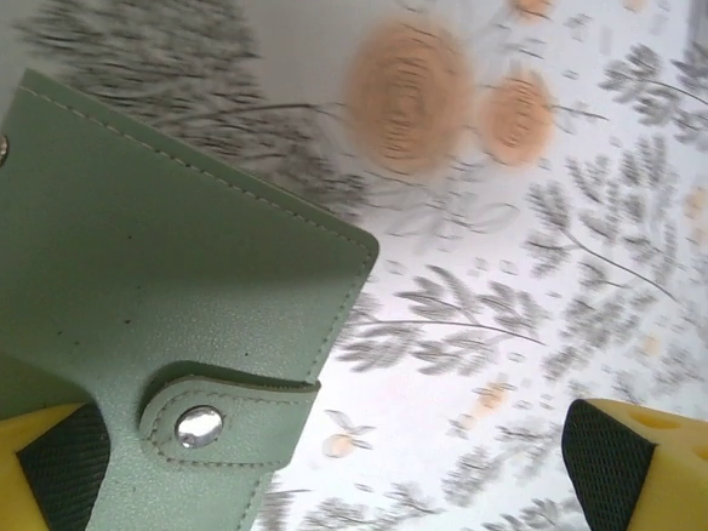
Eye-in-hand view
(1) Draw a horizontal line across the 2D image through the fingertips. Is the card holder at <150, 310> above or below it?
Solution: Above
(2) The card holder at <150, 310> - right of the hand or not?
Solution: No
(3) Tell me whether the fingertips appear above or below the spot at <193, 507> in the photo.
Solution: Above
